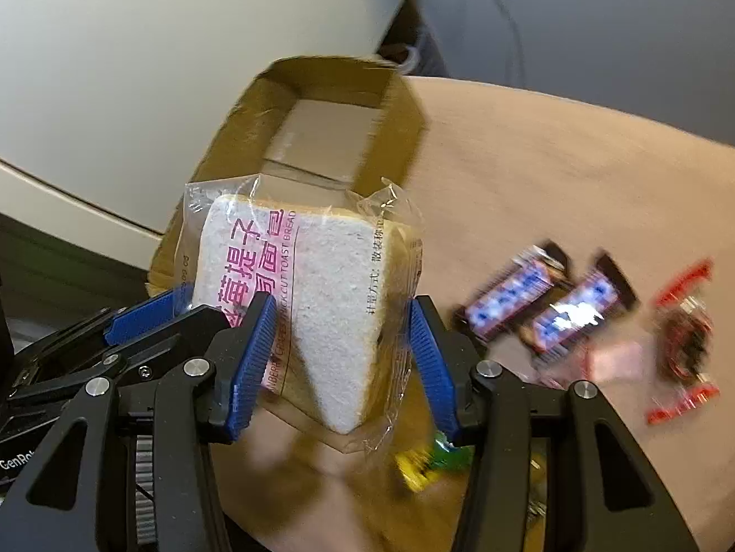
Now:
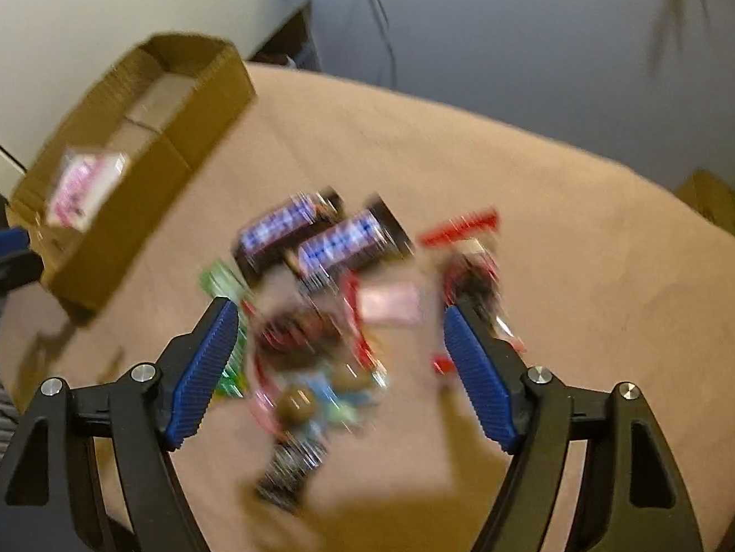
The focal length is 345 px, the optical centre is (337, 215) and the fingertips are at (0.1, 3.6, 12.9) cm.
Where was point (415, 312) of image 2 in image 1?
[637, 369]
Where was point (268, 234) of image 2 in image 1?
[500, 310]
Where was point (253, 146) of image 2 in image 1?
[444, 186]
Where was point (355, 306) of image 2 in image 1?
[588, 371]
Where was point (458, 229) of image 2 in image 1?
[680, 284]
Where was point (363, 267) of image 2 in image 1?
[597, 332]
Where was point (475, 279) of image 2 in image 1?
[694, 337]
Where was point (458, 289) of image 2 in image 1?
[679, 347]
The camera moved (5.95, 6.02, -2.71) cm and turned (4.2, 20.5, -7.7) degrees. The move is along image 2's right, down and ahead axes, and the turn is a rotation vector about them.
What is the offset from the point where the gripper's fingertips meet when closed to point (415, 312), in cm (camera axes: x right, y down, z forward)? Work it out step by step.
Match in image 1: (637, 369)
Lens distortion: too large to triangulate
Estimated depth ≈ 19.4 cm
Right of the camera ≈ 4.6 cm
Down from the camera ≈ 5.7 cm
Offset = (right, down, depth) - fingertips = (4.6, 5.7, 19.4) - (0.1, 3.6, 12.9) = (4.5, 2.1, 6.5) cm
If I closed now, would that point be between the fingertips? no
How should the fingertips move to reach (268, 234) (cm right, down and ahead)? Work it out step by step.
Match in image 1: (500, 310)
Lens distortion: too large to triangulate
Estimated depth ≈ 21.3 cm
Right of the camera = (x - centre x) * depth / focal length = (268 - 337) * 21.3 / 345 = -4.3 cm
Down from the camera = (y - centre y) * depth / focal length = (234 - 215) * 21.3 / 345 = 1.2 cm
Offset = (right, down, depth) - fingertips = (-4.3, 1.2, 21.3) - (0.1, 3.6, 12.9) = (-4.4, -2.4, 8.4) cm
If I closed now, would that point be between the fingertips? no
